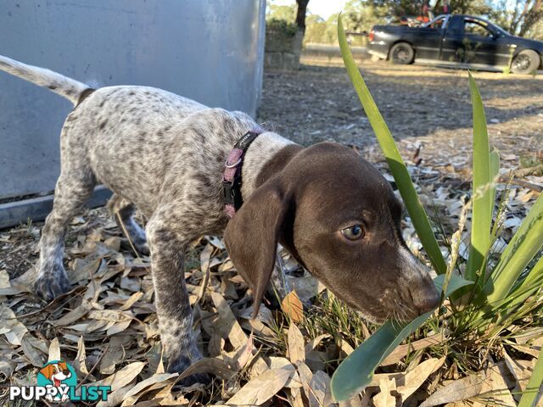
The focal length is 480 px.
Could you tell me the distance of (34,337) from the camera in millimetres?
2764

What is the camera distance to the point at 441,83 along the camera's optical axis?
12.3m

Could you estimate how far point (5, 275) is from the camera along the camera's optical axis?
3.31 meters

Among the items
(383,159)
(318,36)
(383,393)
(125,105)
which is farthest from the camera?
(318,36)

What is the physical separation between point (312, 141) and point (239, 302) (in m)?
3.55

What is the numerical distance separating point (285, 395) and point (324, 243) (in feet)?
2.45

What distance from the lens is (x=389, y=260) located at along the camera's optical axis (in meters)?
2.01

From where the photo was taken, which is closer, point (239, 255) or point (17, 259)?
point (239, 255)

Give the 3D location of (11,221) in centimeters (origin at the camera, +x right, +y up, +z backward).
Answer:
(-220, -15, -404)

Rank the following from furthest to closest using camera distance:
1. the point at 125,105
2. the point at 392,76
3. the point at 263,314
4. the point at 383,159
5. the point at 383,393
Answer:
the point at 392,76, the point at 383,159, the point at 125,105, the point at 263,314, the point at 383,393

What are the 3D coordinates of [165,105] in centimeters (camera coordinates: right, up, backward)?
(-74, 69, -333)

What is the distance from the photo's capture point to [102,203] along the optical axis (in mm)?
4660

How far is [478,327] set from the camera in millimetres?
2025

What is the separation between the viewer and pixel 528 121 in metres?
7.33

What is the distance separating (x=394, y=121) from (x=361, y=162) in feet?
19.9

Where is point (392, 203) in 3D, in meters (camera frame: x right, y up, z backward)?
(0.54, 0.00, -2.12)

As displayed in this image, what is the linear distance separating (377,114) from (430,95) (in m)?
9.09

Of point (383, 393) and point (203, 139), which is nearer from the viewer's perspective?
point (383, 393)

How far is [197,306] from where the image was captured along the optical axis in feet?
9.59

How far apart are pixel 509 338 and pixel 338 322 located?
0.78 m

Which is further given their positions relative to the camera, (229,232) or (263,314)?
(263,314)

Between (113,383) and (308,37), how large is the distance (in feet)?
91.0

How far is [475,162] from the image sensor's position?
80.6 inches
